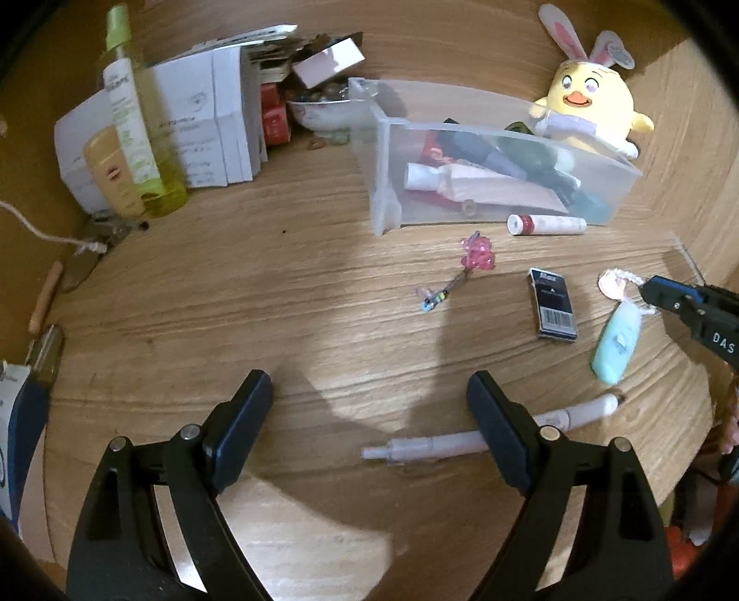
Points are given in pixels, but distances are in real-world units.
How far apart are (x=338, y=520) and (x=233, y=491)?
45 mm

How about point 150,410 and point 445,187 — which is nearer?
point 150,410

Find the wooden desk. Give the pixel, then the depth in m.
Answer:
(277, 287), 0.155 m

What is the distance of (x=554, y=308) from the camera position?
13.9cm

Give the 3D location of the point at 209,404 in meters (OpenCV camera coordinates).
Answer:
(-0.075, 0.050, 0.112)

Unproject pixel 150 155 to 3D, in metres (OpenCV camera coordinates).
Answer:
(-0.183, -0.120, 0.161)

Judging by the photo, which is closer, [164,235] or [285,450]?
[285,450]

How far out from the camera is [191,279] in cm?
15.9

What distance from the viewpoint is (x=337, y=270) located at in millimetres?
163

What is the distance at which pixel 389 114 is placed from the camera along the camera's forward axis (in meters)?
0.250

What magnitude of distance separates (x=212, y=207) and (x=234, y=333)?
13.7cm

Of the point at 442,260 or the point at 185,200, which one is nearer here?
the point at 442,260

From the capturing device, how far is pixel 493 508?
8.5cm

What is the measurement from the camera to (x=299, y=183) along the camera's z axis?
22.6 cm

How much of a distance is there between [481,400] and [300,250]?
0.134m

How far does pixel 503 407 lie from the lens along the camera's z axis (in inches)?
3.26

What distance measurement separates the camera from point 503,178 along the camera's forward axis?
0.160 metres

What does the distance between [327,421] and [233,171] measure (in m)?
0.225
